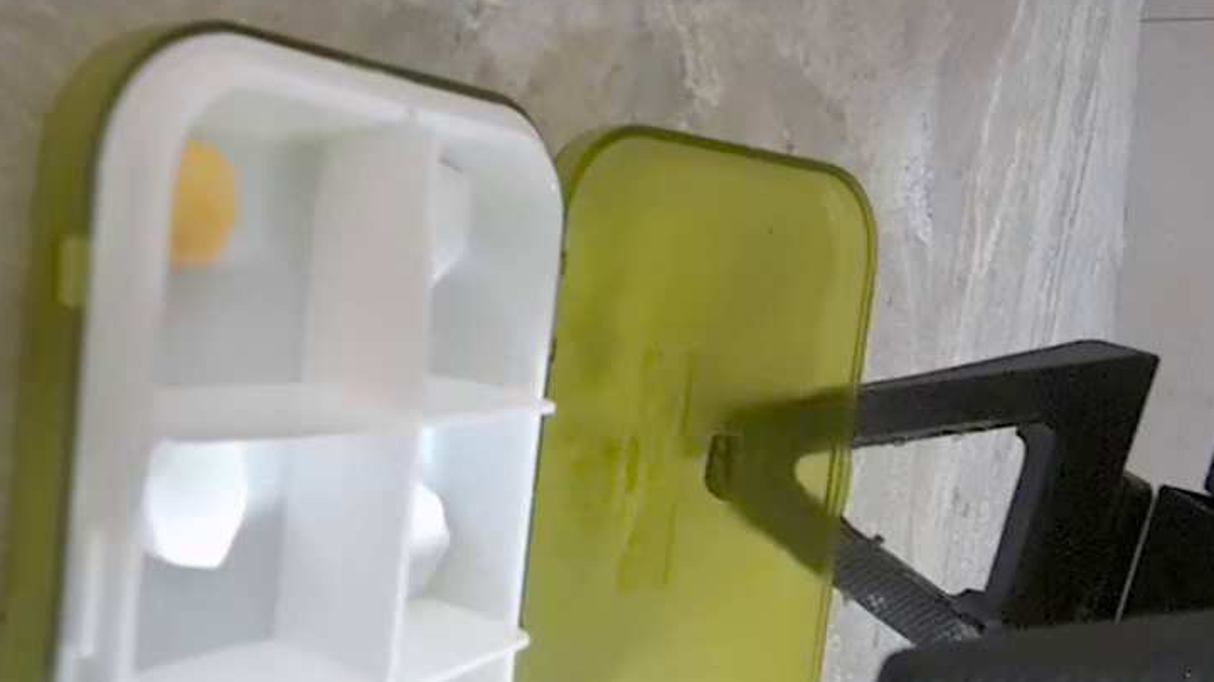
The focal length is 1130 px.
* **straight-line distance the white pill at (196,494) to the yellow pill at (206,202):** 3 centimeters
